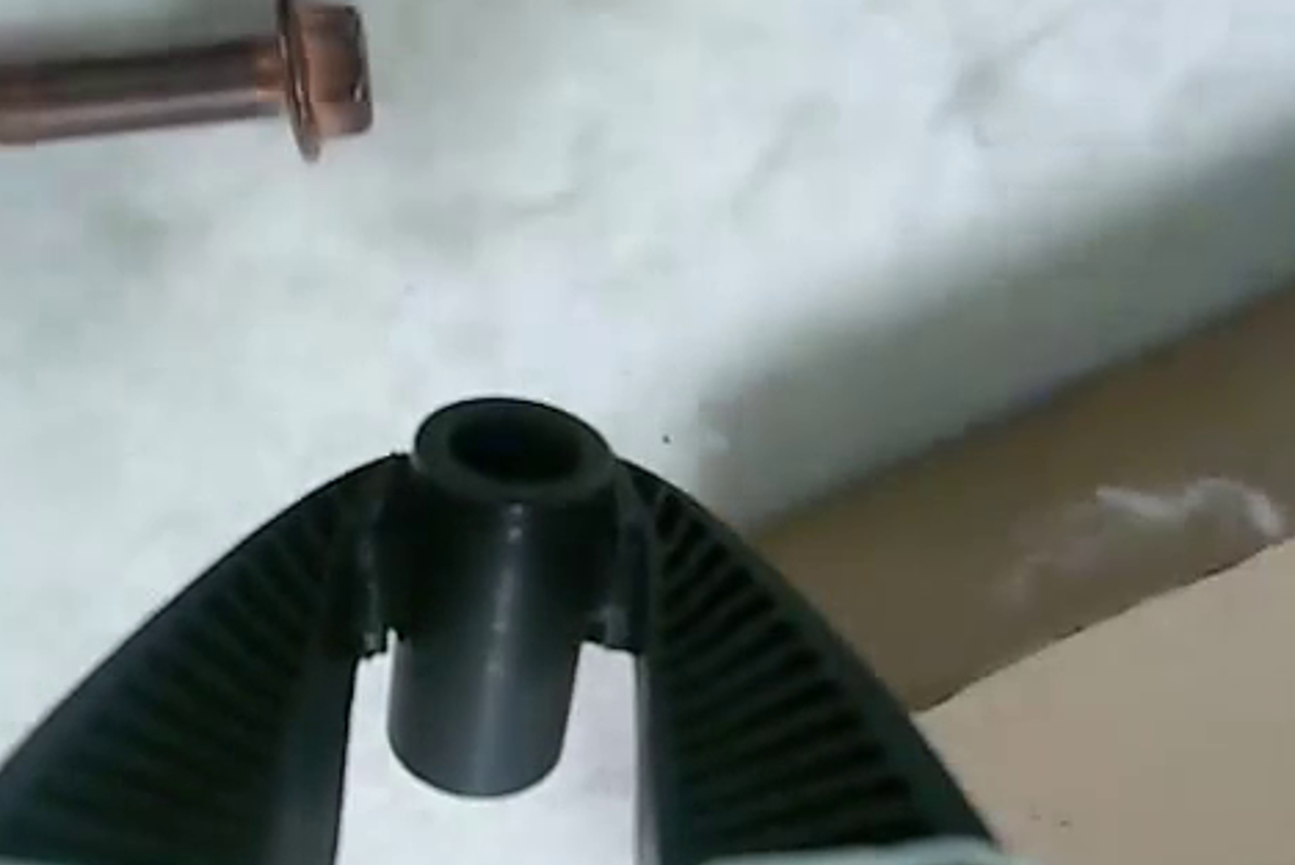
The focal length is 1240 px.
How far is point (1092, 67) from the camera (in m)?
0.18
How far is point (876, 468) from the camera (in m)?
0.19
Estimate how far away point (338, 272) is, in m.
0.17
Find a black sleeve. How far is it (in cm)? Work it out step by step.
Location: (498, 648)
Endpoints: (492, 398), (533, 782)
Apparent size = sqrt((533 - 492)^2 + (782 - 398)^2) = 386 px
Actual size: about 4.1 cm
Distance from the camera = focal length * actual size / apparent size = 1240 * 4.1 / 386 = 13.2 cm
